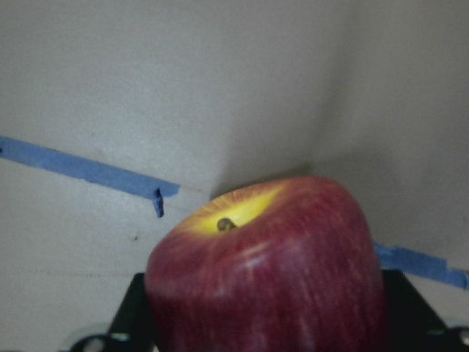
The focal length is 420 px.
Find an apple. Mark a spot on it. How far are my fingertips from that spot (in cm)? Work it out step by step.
Where the fingertips would meet: pixel (265, 286), depth ≈ 16.0 cm
Apple: pixel (270, 270), depth ≈ 10.3 cm
Forward = object depth − fingertip depth = 10.3 − 16.0 = -5.7 cm
Right of the fingertips ≈ -0.3 cm
Down from the fingertips ≈ -2.4 cm
Straight-line distance = √(forward² + right² + down²) = √((-5.7)² + (-0.3)² + (-2.4)²) = 6.2 cm
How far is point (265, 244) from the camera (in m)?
0.11
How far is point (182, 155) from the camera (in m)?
0.17
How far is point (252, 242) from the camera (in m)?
0.11
